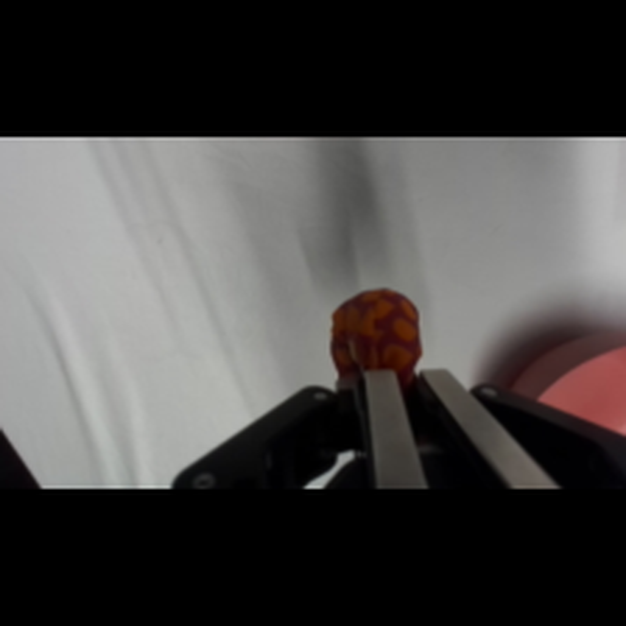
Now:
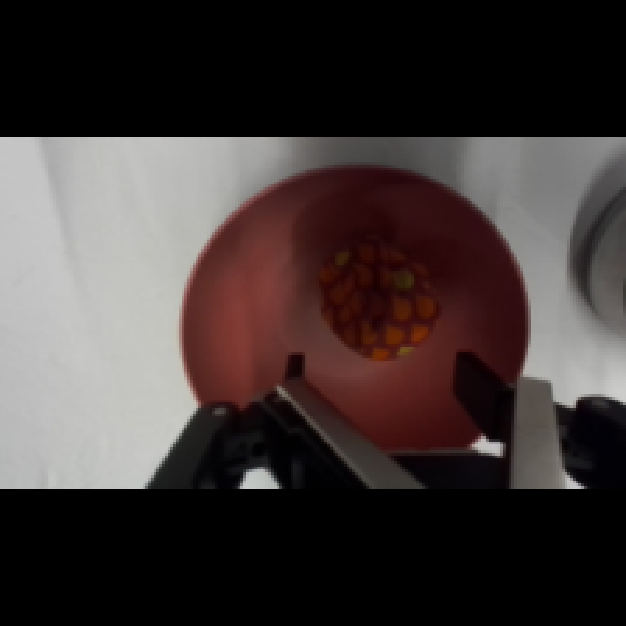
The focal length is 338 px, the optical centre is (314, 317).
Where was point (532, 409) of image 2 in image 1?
on the gripper
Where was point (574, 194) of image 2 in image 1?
out of view
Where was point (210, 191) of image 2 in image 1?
[468, 344]
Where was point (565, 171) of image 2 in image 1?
out of view
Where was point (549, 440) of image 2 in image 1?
on the gripper
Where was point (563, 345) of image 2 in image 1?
out of view
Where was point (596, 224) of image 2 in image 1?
out of view
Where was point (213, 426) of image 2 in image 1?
on the gripper
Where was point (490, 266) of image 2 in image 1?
out of view
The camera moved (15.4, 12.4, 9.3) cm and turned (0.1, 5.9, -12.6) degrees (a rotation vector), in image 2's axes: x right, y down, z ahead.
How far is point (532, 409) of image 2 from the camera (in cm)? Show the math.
Match in image 1: it moves with the camera, so can't triangulate
Depth ≈ 9.7 cm
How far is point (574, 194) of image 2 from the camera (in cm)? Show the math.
Match in image 1: out of view, so can't triangulate
Depth ≈ 19.9 cm
